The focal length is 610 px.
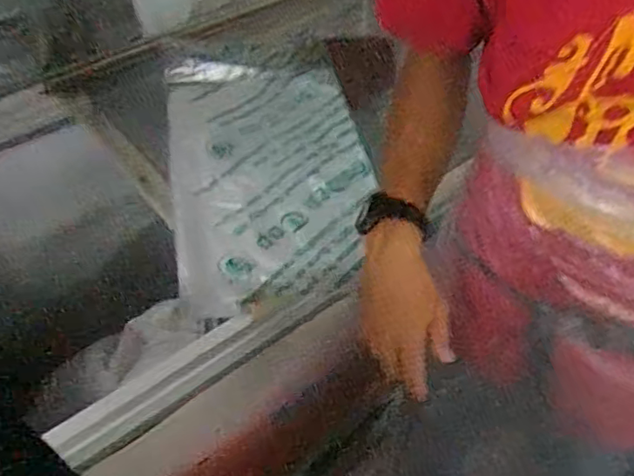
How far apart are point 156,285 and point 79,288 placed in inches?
6.16

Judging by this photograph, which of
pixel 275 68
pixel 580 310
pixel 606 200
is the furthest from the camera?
pixel 275 68

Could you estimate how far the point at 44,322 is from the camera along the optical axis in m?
1.27

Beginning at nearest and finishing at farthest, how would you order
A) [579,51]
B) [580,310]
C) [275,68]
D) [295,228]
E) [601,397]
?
[579,51], [580,310], [601,397], [295,228], [275,68]

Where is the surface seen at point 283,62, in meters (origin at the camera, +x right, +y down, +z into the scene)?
(-0.057, -0.299, 1.030)

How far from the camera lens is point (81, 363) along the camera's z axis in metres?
1.26

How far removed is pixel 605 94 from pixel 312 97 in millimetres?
596

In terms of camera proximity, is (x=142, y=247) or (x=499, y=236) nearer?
(x=499, y=236)

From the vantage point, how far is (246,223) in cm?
82.2

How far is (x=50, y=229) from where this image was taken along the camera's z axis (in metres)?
1.18

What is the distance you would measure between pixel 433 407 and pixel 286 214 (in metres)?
0.31

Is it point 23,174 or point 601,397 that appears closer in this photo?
point 601,397

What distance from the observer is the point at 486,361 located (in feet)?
2.20

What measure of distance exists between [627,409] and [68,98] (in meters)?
0.98

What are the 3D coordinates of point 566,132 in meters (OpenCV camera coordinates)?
(0.205, -0.087, 0.498)

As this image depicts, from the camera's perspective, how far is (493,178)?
57.0 centimetres

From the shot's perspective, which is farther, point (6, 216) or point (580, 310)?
point (6, 216)

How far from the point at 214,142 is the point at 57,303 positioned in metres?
0.60

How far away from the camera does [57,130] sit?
42.04 inches

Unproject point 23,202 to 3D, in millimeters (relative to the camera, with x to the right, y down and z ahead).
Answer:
(-547, -66, 1129)

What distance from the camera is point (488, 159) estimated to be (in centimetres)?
57.0

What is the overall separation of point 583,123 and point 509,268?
7.02 inches

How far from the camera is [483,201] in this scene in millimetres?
595
